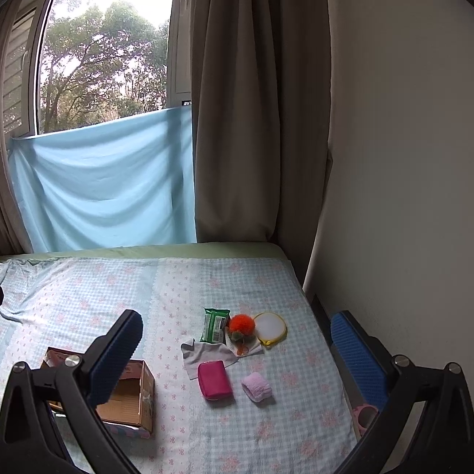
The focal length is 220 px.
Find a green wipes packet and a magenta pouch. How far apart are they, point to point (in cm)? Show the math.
Green wipes packet: at (214, 325), depth ≈ 61.5 cm
Magenta pouch: at (214, 379), depth ≈ 48.1 cm
Gap across the image ≈ 10.2 cm
Depth gap = 61.5 - 48.1 = 13.4 cm
Straight-line distance = √(gap across the image² + depth gap²) = √(10.2² + 13.4²) = 16.8 cm
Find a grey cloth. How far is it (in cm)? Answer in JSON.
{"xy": [207, 353], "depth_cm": 59.0}
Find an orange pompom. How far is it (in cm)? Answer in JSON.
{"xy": [241, 324], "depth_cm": 60.2}
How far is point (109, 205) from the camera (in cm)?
110.3
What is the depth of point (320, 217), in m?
0.94
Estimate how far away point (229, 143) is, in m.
0.79
